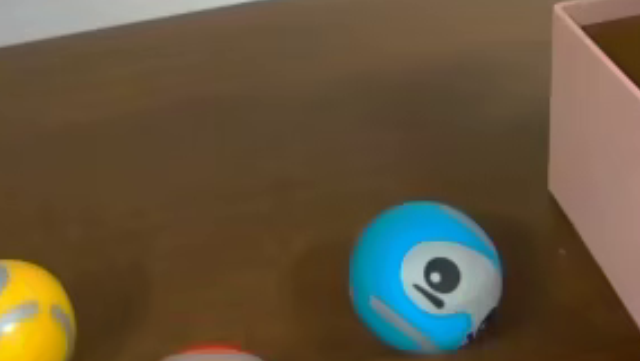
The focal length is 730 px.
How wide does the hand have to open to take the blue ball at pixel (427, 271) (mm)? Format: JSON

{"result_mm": 56}

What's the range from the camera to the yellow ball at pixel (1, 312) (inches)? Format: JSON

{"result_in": 10.9}

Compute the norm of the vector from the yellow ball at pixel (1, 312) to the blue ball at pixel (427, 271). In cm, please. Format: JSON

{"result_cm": 16.1}

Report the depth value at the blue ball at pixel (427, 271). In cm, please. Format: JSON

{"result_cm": 26.3}

